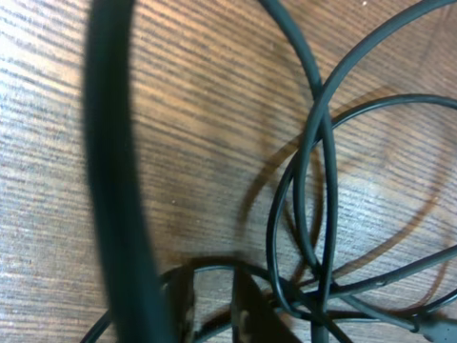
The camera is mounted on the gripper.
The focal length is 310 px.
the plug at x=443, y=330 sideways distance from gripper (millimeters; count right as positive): 117
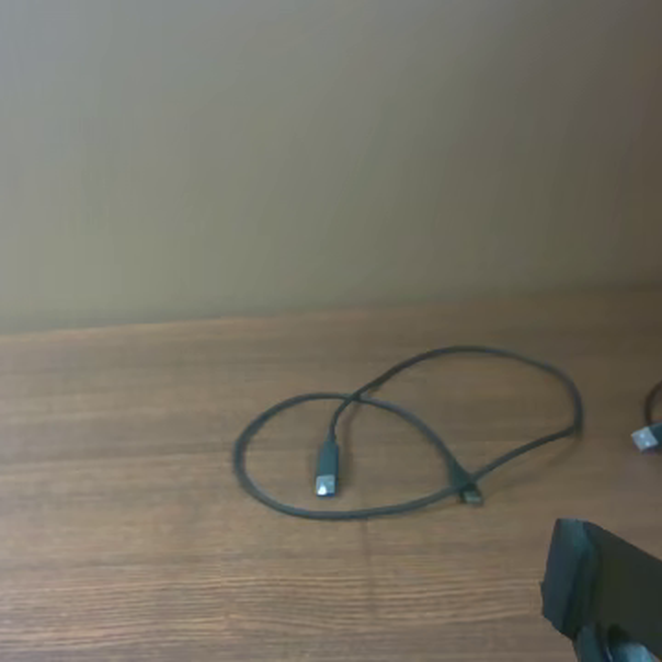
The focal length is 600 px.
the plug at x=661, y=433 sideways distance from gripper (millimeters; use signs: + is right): 256
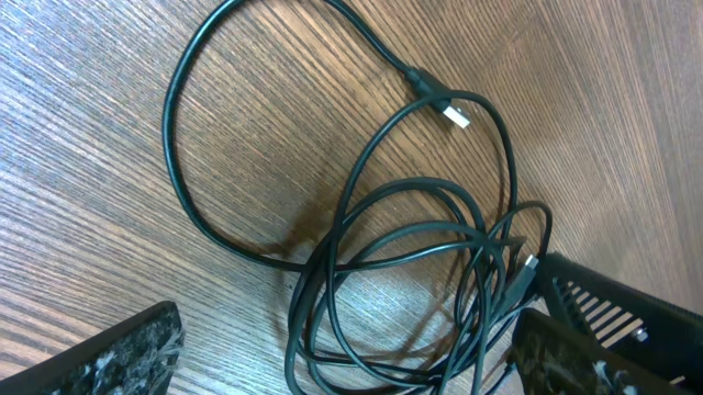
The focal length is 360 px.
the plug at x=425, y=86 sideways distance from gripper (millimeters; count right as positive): 31
